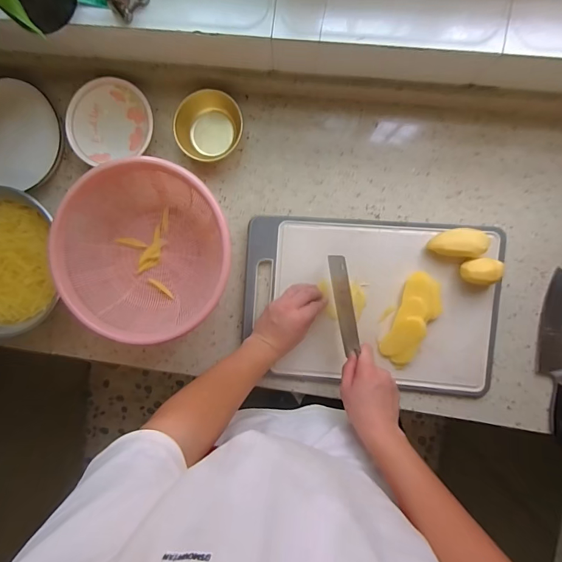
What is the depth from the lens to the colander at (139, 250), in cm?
64.4
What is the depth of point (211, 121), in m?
0.627
